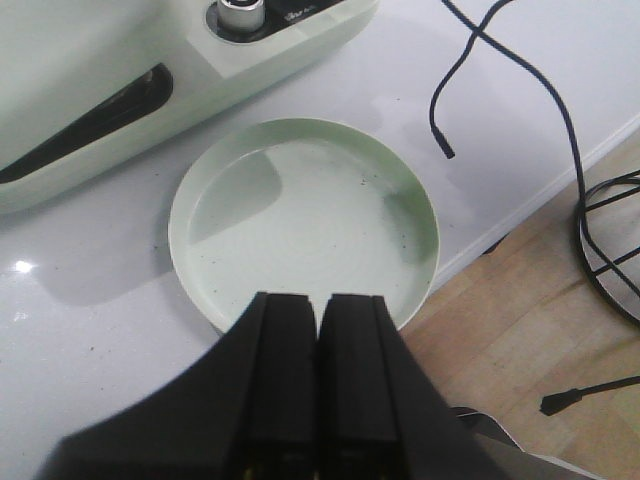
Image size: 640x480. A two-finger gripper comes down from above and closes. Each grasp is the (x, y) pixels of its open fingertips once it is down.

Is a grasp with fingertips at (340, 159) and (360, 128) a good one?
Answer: Yes

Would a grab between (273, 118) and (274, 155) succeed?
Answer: Yes

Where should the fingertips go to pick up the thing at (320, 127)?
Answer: [[318, 112], [319, 158]]

